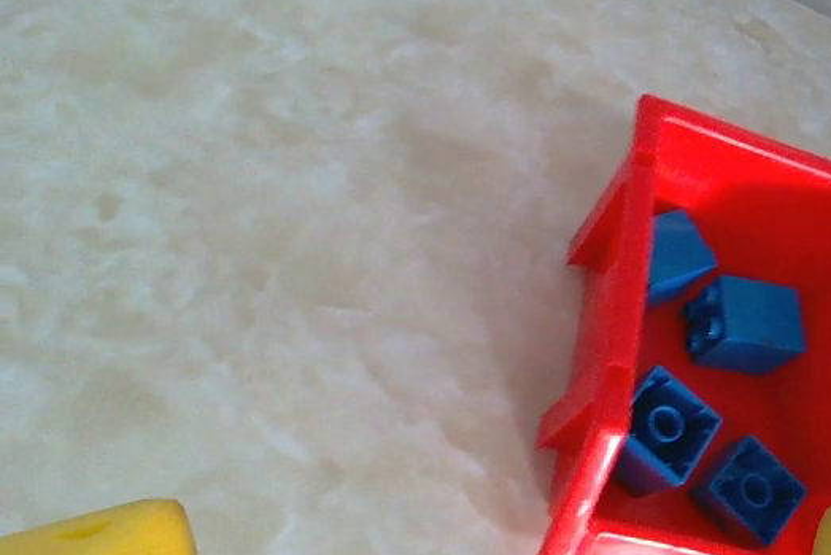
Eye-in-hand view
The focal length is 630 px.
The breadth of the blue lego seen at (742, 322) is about 0.051 m.
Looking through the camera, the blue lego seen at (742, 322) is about 0.268 m away.
